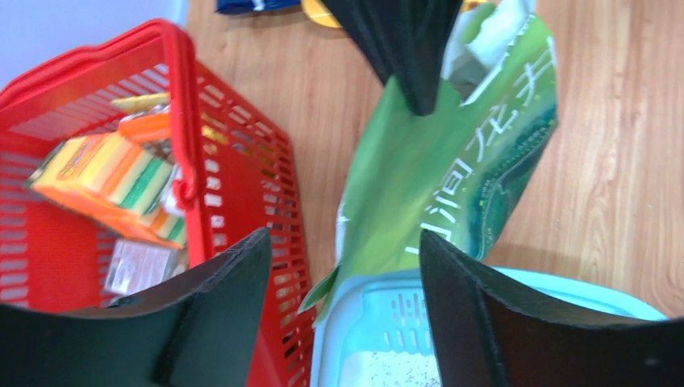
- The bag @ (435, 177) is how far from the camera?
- 21.0cm
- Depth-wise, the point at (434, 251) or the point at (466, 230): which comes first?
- the point at (434, 251)
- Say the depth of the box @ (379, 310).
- 33.2cm
